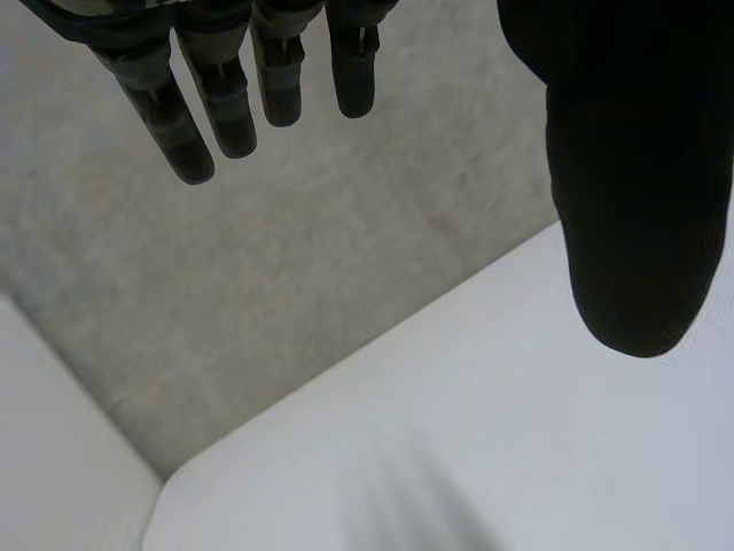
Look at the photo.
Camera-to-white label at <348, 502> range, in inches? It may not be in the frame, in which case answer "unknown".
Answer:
unknown
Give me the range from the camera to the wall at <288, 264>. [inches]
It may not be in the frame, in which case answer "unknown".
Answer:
27.7in
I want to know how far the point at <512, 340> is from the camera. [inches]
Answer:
20.3in
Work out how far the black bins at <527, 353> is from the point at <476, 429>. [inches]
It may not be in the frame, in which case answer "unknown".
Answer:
unknown
